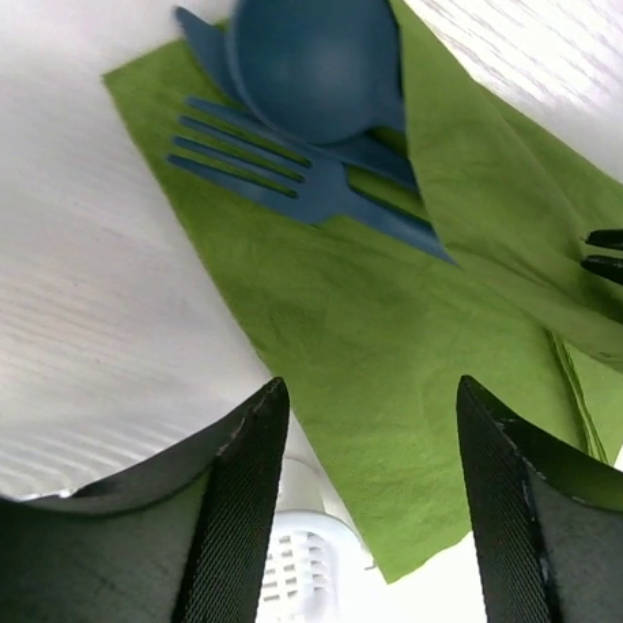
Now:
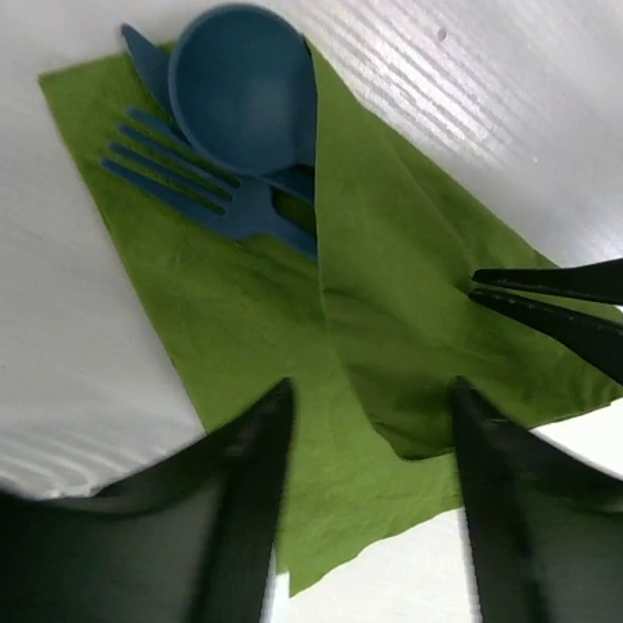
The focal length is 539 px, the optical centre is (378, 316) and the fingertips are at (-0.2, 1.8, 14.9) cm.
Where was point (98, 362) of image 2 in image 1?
[185, 355]
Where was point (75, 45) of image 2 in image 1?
[132, 35]
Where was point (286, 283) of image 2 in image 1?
[368, 265]
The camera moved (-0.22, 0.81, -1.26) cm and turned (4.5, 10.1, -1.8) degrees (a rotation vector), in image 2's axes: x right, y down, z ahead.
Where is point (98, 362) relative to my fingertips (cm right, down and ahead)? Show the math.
Match in image 1: (185, 355)
Lens distortion: small
Without the rotation = (185, 355) rotated by (-4.5, -10.1, 1.8) degrees = (65, 395)
Parallax in x = 65 - 98 = -33 px
Pixels from centre = 65 - 378 = -313 px
Depth = (focal length · move right - pixels from centre · move ahead) / parallax = (539 · (-0.22) - (-313) · (-1.26)) / (-33) = (-118.58 - 394.38) / (-33) = -512.96 / (-33) = 15.5 cm
Right of the camera = (x - centre x) · depth / focal length = (98 - 378) · 15.5 / 539 = -8.1 cm
Down from the camera = (y - centre y) · depth / focal length = (362 - 316) · 15.5 / 539 = 1.3 cm
Offset = (right, down, depth) - fingertips = (-8.1, 1.3, 15.5) - (-0.2, 1.8, 14.9) = (-7.9, -0.5, 0.6) cm
Between the fingers? no
